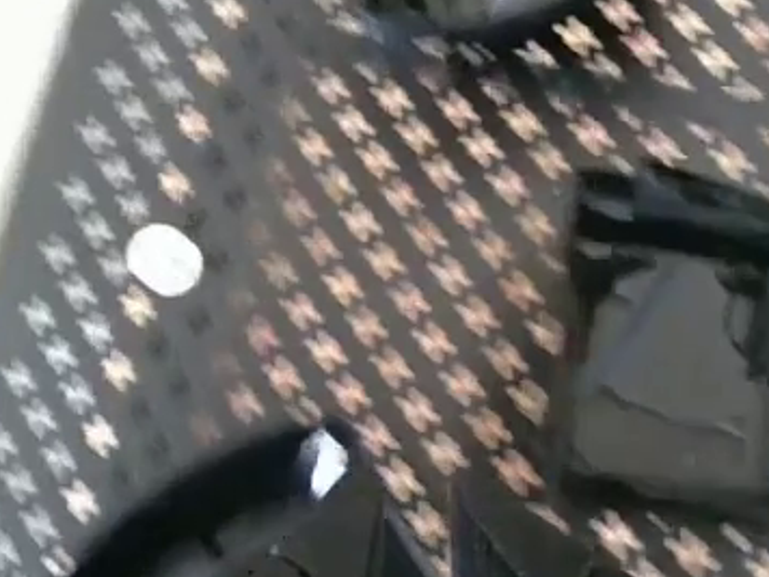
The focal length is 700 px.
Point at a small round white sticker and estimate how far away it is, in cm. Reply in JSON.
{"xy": [163, 251], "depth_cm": 17.0}
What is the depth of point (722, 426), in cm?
13.8
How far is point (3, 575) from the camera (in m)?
0.163
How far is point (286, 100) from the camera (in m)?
0.172
